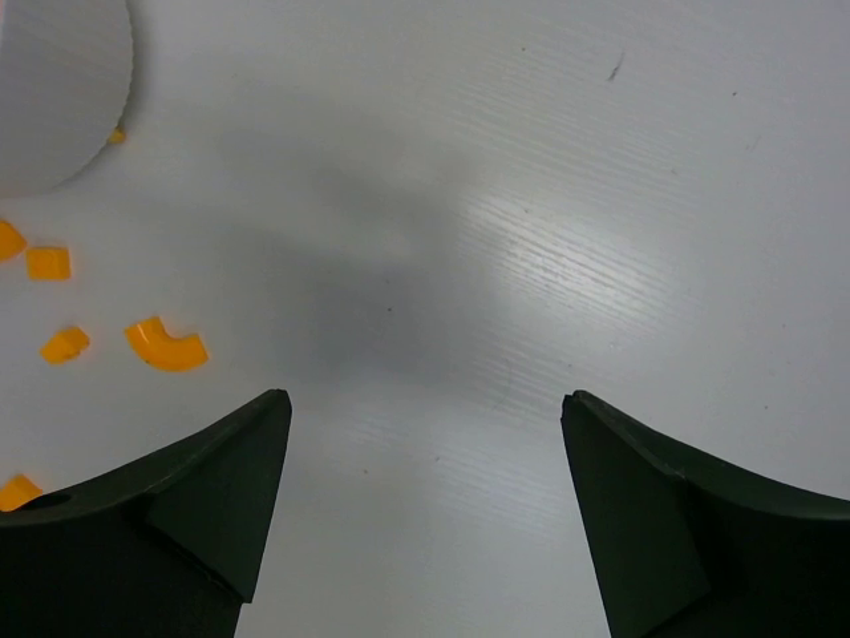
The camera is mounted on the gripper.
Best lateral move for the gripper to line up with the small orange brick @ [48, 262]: left.
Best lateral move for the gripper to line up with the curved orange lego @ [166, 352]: left.
